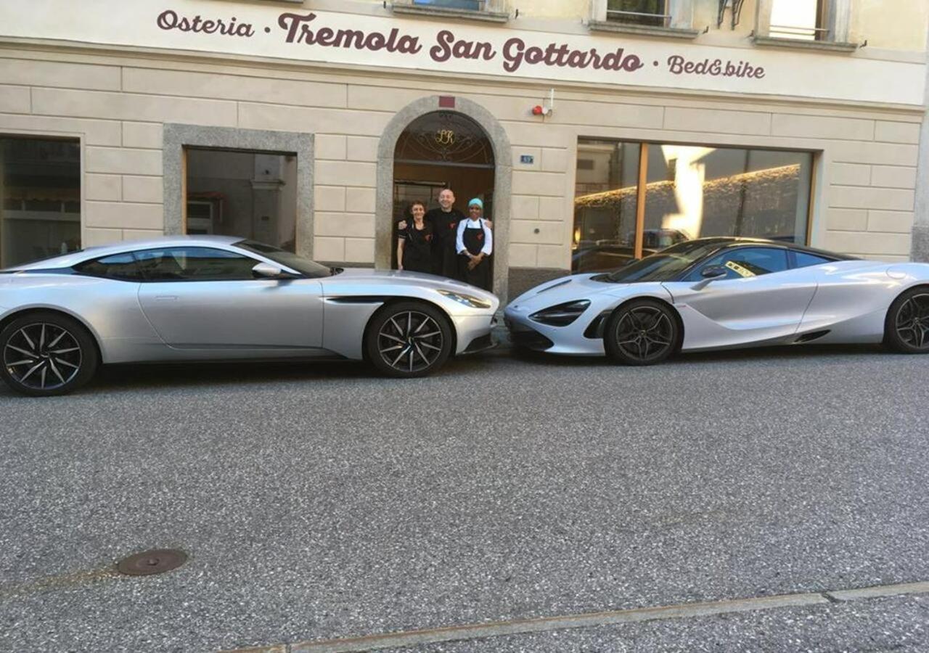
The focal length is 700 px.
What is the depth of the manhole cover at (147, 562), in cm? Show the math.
Edges: (114, 567), (188, 557)
Real size: about 30.5 cm
Size in the image = sqrt((188 - 114)^2 + (567 - 557)^2) = 75 px
Distance = focal length * real size / size in the image = 700 * 30.5 / 75 = 284.7 cm
